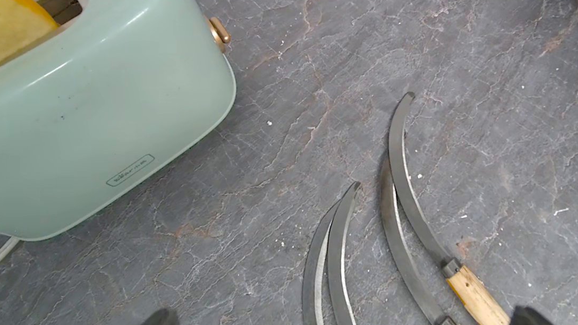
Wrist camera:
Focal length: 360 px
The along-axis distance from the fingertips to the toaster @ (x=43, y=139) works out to 13.1cm.
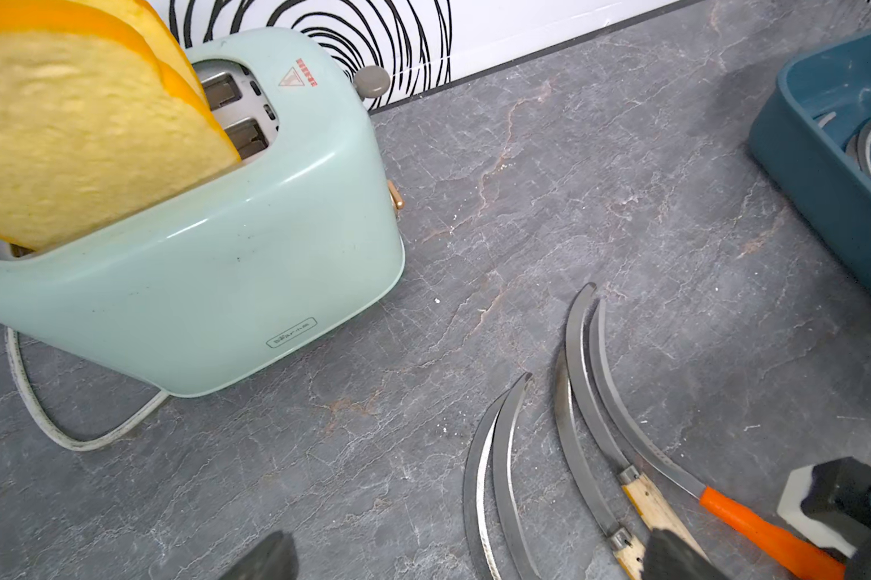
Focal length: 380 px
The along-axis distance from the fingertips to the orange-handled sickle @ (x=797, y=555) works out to 11.0cm.
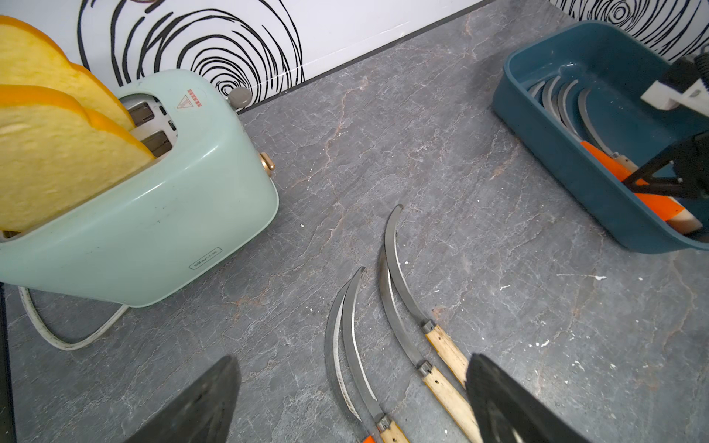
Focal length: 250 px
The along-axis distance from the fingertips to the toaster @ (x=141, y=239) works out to 13.0cm.
